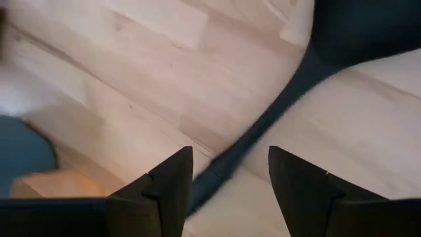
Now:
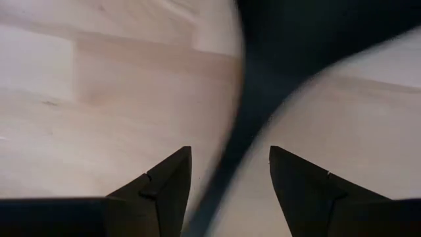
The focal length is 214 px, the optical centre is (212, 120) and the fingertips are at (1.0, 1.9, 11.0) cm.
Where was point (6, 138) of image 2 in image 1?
[143, 62]
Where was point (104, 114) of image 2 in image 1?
[210, 62]
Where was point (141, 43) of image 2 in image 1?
[248, 26]
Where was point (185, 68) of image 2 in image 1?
[270, 47]
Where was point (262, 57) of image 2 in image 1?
[318, 50]
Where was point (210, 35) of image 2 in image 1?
[292, 31]
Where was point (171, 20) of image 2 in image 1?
[271, 17]
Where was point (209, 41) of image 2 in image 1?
[290, 34]
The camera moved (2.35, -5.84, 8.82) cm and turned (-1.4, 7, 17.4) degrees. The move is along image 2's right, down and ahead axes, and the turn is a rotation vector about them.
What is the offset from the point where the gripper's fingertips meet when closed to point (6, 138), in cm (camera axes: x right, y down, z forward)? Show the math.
Match in image 1: (143, 62)
Lens distortion: small
With the camera's turn undone = (143, 62) rotated by (1.4, -7, -17.4) degrees = (96, 82)
Disparity in x = 96 - 6 = 90 px
Pixels from centre = 96 - 212 = -116 px
Depth = (focal length * move right - pixels from centre * move ahead) / disparity = (214 * 2.35 - (-116) * 8.82) / 90 = (502.9 - (-1023.12)) / 90 = 1526.02 / 90 = 17.0 cm
Right of the camera: about -16.6 cm
Down from the camera: about 1.5 cm
From the fingertips = (right, down, depth) - fingertips = (-16.6, 1.5, 17.0) - (1.0, 1.9, 11.0) = (-17.6, -0.4, 6.0) cm
Between the fingers? no
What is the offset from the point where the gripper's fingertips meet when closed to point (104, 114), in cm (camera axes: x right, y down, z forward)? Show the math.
Match in image 1: (210, 62)
Lens distortion: small
With the camera's turn undone = (210, 62) rotated by (1.4, -7, -17.4) degrees = (165, 63)
Disparity in x = 165 - 104 = 61 px
Pixels from centre = 165 - 212 = -47 px
Depth = (focal length * move right - pixels from centre * move ahead) / disparity = (214 * 2.35 - (-47) * 8.82) / 61 = (502.9 - (-414.54)) / 61 = 917.44 / 61 = 15.0 cm
Right of the camera = (x - centre x) * depth / focal length = (104 - 212) * 15.0 / 214 = -7.6 cm
Down from the camera = (y - centre y) * depth / focal length = (114 - 120) * 15.0 / 214 = -0.4 cm
From the fingertips = (right, down, depth) - fingertips = (-7.6, -0.4, 15.0) - (1.0, 1.9, 11.0) = (-8.6, -2.3, 4.0) cm
Between the fingers? no
